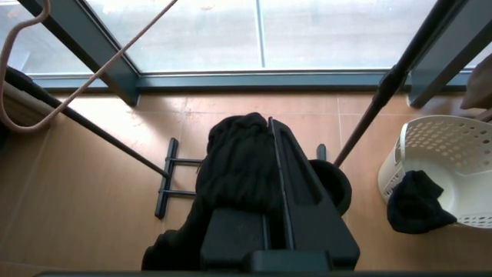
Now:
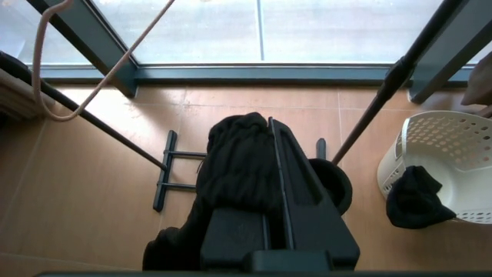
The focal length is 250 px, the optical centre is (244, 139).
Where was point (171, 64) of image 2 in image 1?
[172, 72]
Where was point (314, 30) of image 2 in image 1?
[312, 37]
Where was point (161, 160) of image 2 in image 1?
[163, 167]
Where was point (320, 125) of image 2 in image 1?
[321, 131]
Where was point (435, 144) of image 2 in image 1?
[435, 148]
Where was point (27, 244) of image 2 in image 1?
[30, 252]
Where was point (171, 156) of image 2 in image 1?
[173, 163]
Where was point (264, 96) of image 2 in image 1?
[264, 103]
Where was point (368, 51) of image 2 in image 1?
[366, 57]
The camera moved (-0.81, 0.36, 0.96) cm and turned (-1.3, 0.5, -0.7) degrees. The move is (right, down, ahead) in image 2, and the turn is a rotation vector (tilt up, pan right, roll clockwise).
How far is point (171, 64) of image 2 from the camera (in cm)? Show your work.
Match in image 1: (172, 72)
Lens distortion: small
Without the rotation = (172, 72) rotated by (1.3, -0.5, 0.7) degrees = (170, 65)
Parallax in x = 170 - 171 = -1 px, too small to triangulate
Depth ~ 142.1 cm
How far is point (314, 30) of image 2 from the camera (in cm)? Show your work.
Match in image 1: (312, 37)
Lens distortion: small
Without the rotation = (312, 37) rotated by (1.3, -0.5, 0.7) degrees = (312, 31)
Parallax in x = 312 - 314 = -2 px, too small to triangulate
Depth ~ 111.7 cm
